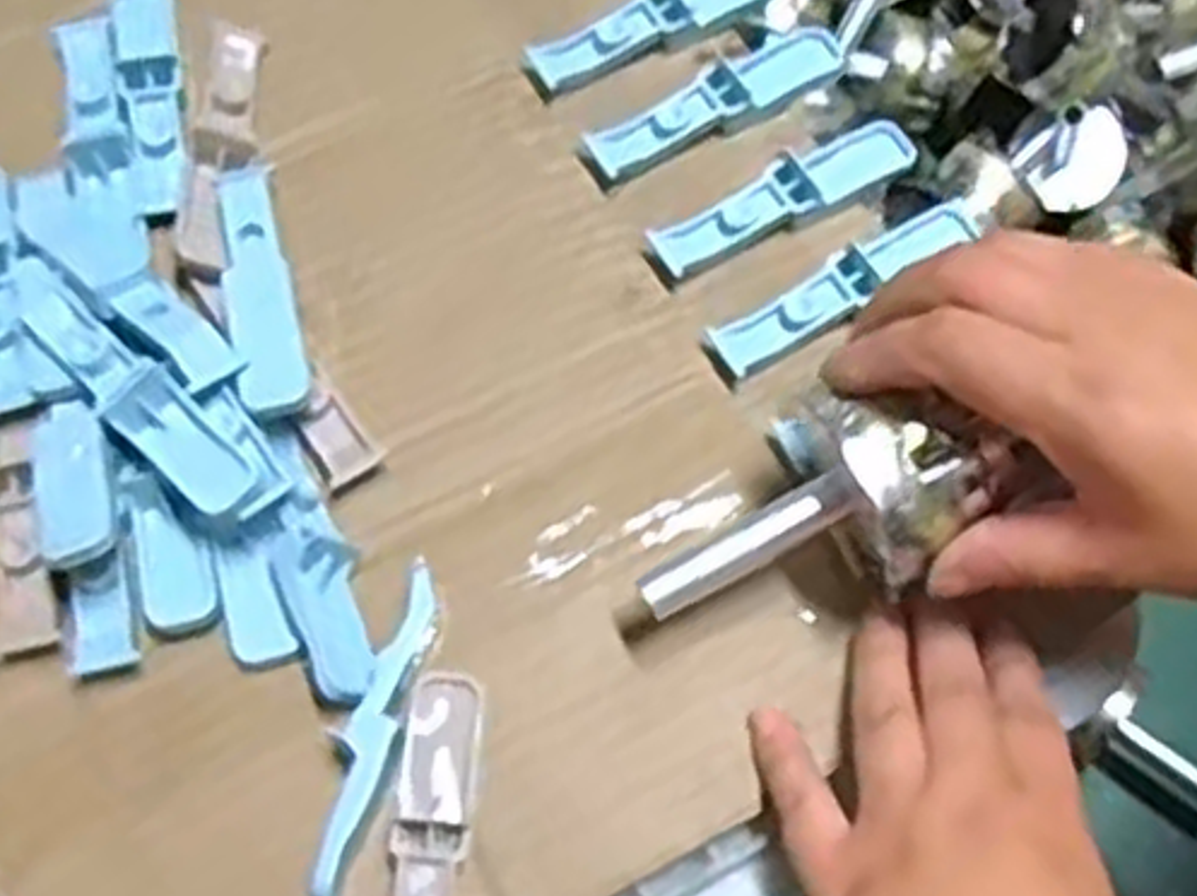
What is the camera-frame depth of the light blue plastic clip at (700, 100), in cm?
49.3
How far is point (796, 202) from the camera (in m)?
0.47
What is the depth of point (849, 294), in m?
0.46
